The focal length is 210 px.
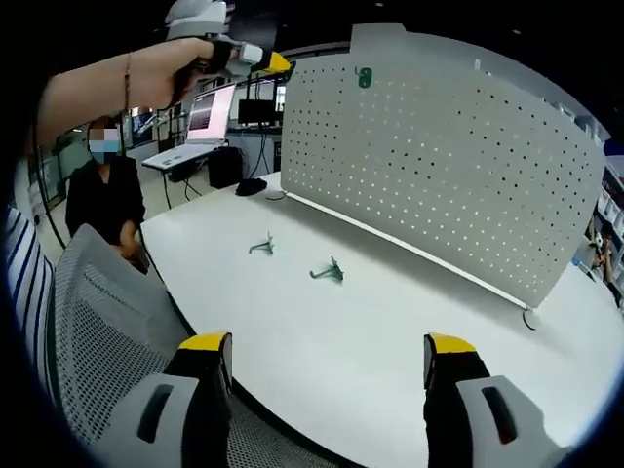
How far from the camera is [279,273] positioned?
309mm

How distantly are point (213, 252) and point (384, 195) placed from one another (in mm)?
340

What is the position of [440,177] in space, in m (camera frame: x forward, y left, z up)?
(0.303, -0.200, 0.105)

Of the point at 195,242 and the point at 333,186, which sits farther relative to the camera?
the point at 333,186

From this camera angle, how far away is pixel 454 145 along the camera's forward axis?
0.262 meters

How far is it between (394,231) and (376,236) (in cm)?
4.1

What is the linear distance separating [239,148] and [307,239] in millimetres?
2379

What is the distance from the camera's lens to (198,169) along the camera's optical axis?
301.3 cm

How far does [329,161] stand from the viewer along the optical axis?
430 mm

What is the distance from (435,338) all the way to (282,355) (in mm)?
170

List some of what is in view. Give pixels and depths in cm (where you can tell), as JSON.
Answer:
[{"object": "mounted hook", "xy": [363, 77], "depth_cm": 29.7}, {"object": "grey mesh chair", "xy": [97, 331]}, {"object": "white table", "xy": [390, 331], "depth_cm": 23.7}]

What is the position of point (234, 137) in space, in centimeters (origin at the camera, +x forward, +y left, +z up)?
(223.5, 114.2, 129.7)

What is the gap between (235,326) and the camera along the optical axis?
22.2 cm

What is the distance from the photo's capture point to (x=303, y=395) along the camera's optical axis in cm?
16.4

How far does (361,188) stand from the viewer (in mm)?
411

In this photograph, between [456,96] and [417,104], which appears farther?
[417,104]

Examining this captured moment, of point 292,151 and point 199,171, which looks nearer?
point 292,151

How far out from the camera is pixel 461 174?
0.901 ft
